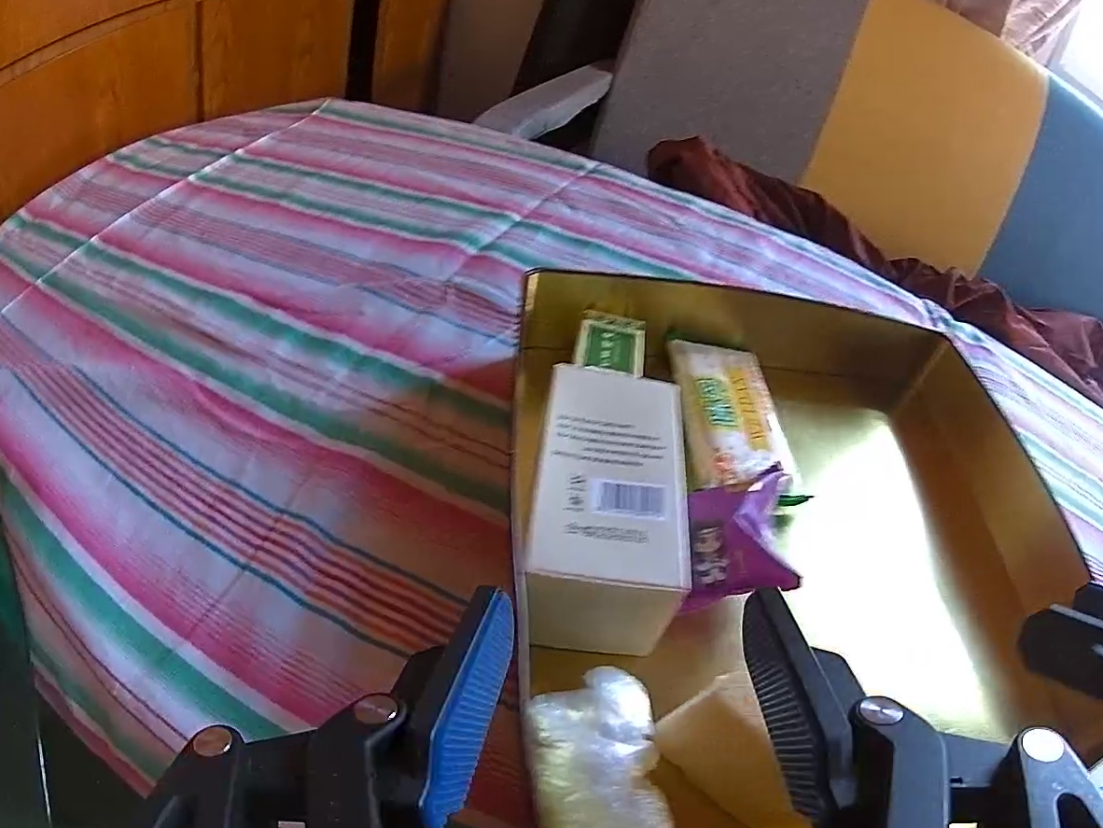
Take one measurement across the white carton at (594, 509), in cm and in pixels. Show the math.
Actual span ≈ 4.9 cm
Edge pixels: (532, 503), (686, 518)
Span in pixels = sqrt((686 - 532)^2 + (518 - 503)^2) = 155 px
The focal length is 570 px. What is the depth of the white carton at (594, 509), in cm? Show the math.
Distance = focal length * actual span / span in pixels = 570 * 4.9 / 155 = 18.0 cm
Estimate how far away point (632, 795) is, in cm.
13.4
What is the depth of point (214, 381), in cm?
23.8
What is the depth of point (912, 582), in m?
0.26
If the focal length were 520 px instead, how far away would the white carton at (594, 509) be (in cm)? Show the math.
Distance = focal length * actual span / span in pixels = 520 * 4.9 / 155 = 16.4 cm
